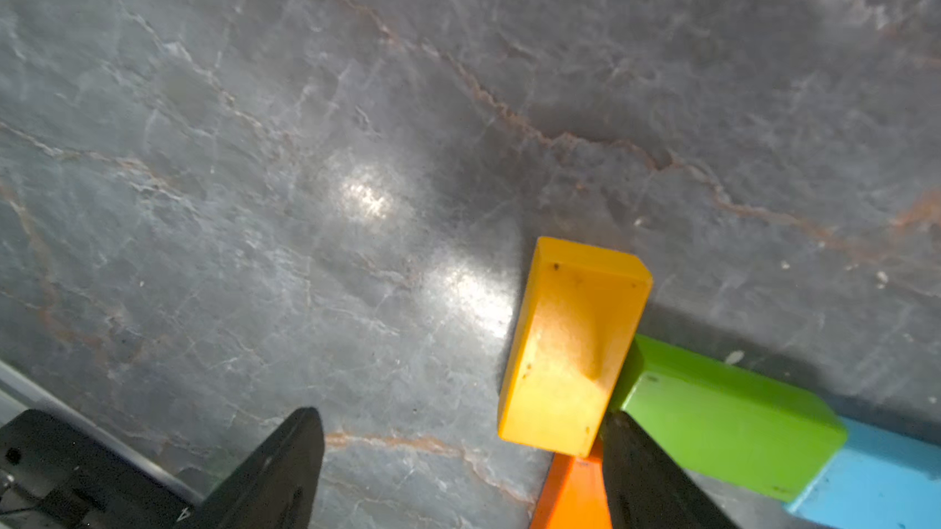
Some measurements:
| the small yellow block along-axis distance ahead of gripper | 1.4 cm |
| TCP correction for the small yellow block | 3.1 cm to the right and 1.3 cm up |
